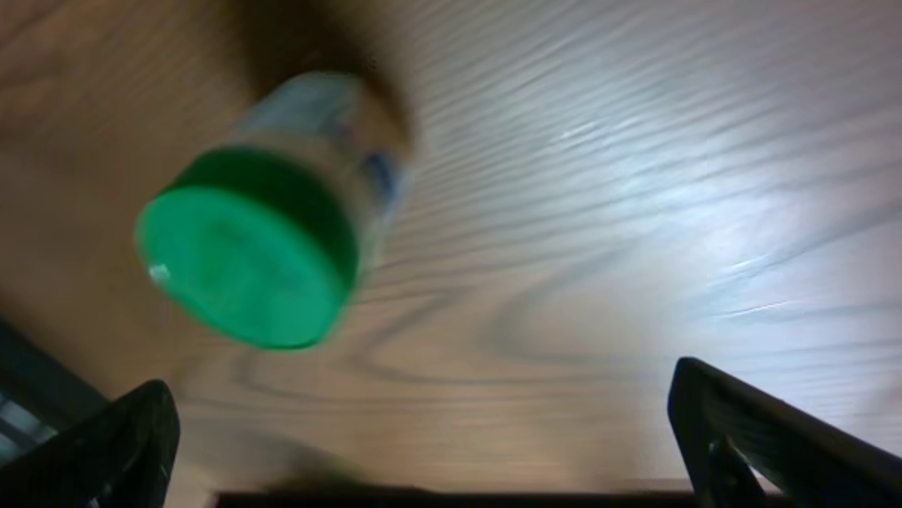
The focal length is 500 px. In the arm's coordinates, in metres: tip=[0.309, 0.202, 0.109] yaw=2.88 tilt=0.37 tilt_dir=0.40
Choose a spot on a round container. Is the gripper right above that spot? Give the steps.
Round container: at (259, 231)
Where the gripper would land: (504, 137)
Error right in the image ≈ -0.053 m
Error up in the image ≈ 0.007 m (measured parallel to the ground, though from here the point appears below the landing spot)
Image right, in the arm's axes = (cos(yaw), sin(yaw)) = (cos(2.88), sin(2.88)) = (-0.966, 0.259)
Image up, in the arm's axes = (-sin(yaw), cos(yaw)) = (-0.259, -0.966)
Move = error right × image right + error up × image up = -0.053 × (-0.966, 0.259) + 0.007 × (-0.259, -0.966) = (0.049, -0.020) m
New position = tip + move = (0.309, 0.202) + (0.049, -0.020) = (0.358, 0.182) m
Distance to move = √(0.049² + (-0.020)²) = 0.053 m
Lined up (within 0.02 m)? 0.053 ≥ 0.02, so no
